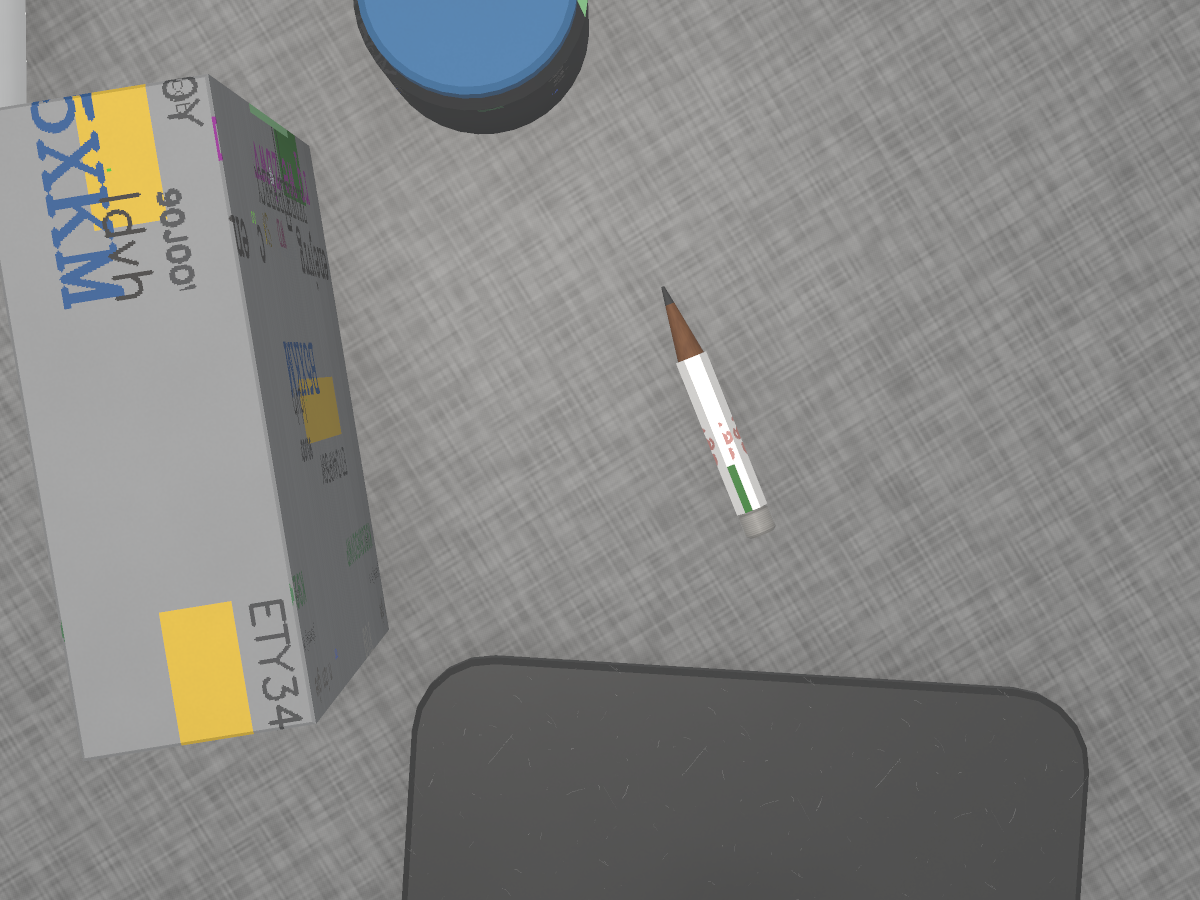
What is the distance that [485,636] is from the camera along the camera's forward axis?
2.715 feet

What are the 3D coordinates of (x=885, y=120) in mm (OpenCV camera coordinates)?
(93, -107, 821)

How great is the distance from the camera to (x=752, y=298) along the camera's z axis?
2.701ft

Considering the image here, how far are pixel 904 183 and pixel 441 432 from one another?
0.17 meters

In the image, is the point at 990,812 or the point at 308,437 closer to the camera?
the point at 308,437

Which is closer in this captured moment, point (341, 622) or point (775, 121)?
point (341, 622)

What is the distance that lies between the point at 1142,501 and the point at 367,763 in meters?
0.27

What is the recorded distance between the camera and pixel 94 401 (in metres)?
0.61

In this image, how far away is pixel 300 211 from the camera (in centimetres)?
76.4

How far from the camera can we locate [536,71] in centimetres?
72.0

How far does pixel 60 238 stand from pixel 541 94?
19.1 centimetres

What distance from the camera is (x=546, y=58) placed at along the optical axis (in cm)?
71.6

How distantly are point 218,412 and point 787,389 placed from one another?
0.26 metres

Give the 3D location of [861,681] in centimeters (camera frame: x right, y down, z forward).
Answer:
(8.5, 7.5, 82.0)

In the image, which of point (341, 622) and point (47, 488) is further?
point (341, 622)

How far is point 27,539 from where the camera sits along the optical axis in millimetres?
826

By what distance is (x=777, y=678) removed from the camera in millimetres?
819
